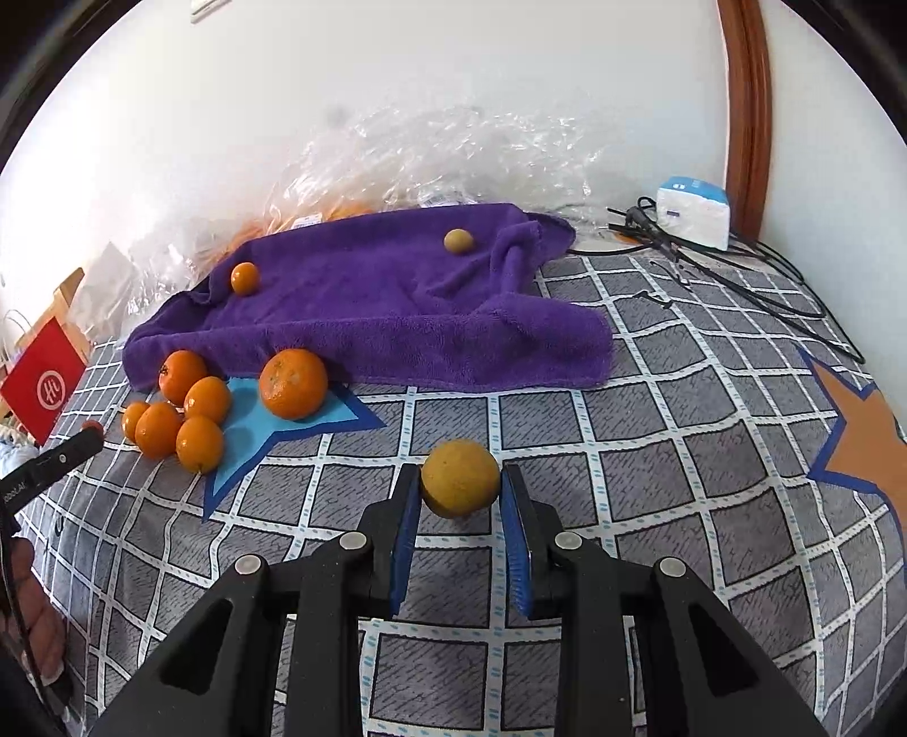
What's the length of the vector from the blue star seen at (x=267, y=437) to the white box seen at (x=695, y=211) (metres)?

Just about 0.44 metres.

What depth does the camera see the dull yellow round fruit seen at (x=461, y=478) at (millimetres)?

Looks like 106 millimetres.

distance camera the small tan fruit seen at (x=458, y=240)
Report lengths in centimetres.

About 28 centimetres.

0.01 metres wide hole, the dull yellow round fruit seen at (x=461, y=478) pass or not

nope

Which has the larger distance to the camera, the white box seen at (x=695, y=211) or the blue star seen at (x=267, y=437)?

Farther: the white box

